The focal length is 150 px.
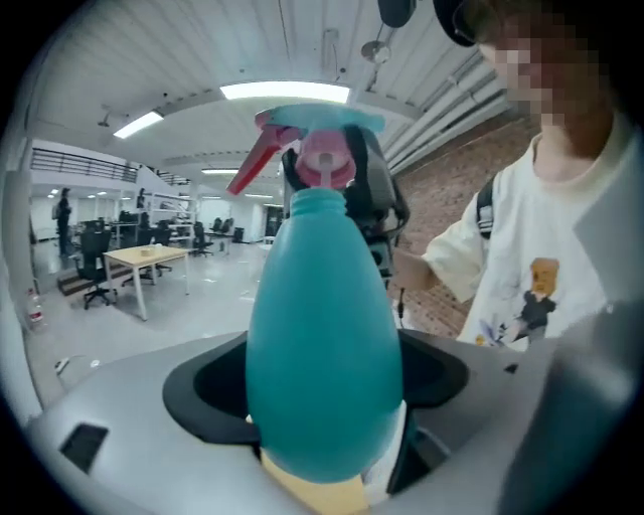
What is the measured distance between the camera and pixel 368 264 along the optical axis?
0.078m

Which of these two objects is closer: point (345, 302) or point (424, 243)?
point (345, 302)

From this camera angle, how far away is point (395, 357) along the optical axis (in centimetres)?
6.6

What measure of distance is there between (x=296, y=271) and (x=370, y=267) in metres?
0.039

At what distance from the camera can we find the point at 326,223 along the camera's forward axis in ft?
0.257

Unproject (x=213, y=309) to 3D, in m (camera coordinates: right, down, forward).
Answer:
(-1.586, 0.773, 1.920)

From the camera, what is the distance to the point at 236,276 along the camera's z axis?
127.47 inches

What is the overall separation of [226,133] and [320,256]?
3372mm

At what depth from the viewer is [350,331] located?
0.203 feet

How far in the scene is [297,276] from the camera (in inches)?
2.74

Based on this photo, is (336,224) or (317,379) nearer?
(317,379)

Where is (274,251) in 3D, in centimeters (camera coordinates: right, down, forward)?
(-2.6, -0.3, 8.2)

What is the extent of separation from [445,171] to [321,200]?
2.100 meters

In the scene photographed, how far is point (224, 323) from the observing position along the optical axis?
171.0 centimetres

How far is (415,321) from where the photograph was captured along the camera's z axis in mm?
1609

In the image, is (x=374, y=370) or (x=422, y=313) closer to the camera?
(x=374, y=370)

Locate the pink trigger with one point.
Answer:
[254, 166]

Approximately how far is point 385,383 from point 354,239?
0.248ft
